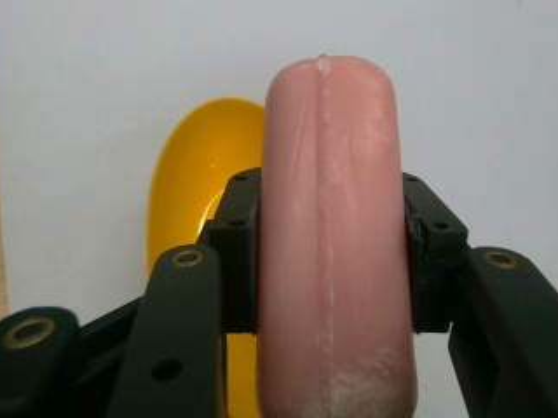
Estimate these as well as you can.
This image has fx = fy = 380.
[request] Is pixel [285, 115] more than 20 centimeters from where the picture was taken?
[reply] No.
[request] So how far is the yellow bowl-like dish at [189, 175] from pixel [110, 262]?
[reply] 6.6 centimeters.
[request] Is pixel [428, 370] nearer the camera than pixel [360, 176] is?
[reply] No.
